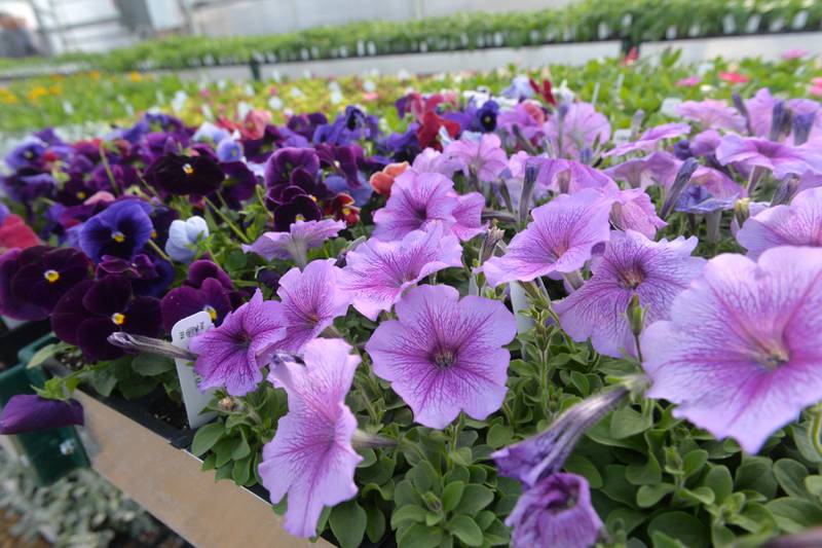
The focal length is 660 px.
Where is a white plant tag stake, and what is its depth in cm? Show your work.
Pixel: (188, 371)
Opposite edges: (189, 316), (196, 427)
Size in pixels = √((196 − 189)² + (427 − 316)²) = 111 px
Actual size ≈ 6.2 cm
Distance = focal length × actual size ÷ size in pixels = 660 × 6.2 ÷ 111 = 36.9 cm
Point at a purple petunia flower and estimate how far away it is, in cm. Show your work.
Pixel: (312, 436)
Opposite edges: (300, 535), (325, 339)
Size in pixels = √((325 − 300)² + (535 − 339)²) = 198 px
Actual size ≈ 8.2 cm
Distance = focal length × actual size ÷ size in pixels = 660 × 8.2 ÷ 198 = 27.3 cm
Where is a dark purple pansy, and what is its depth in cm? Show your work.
Pixel: (104, 316)
Opposite edges: (51, 323), (159, 308)
Size in pixels = √((159 − 51)² + (323 − 308)²) = 109 px
Actual size ≈ 6.7 cm
Distance = focal length × actual size ÷ size in pixels = 660 × 6.7 ÷ 109 = 40.6 cm
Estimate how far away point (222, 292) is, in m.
0.392
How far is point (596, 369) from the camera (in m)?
0.341
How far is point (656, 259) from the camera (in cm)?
30.1
